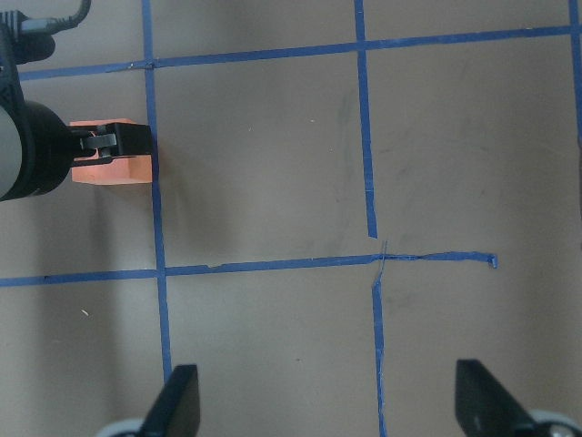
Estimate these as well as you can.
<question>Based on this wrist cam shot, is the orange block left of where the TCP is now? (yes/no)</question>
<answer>yes</answer>
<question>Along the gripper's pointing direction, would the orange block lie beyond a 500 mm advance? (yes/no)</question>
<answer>no</answer>
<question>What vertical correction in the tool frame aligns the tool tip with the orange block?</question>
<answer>up by 79 mm</answer>
